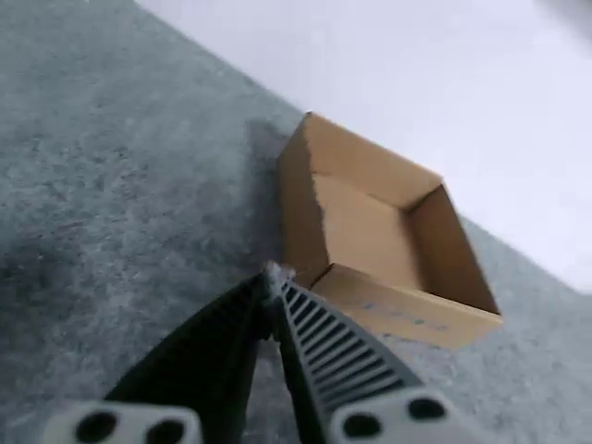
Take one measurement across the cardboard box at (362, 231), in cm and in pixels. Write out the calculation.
True size ≈ 17.3 cm
Edges: (281, 191), (493, 297)
Size in pixels = √((493 − 281)² + (297 − 191)²) = 237 px
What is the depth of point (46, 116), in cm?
24.4
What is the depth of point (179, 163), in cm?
28.1
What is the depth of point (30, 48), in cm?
27.1
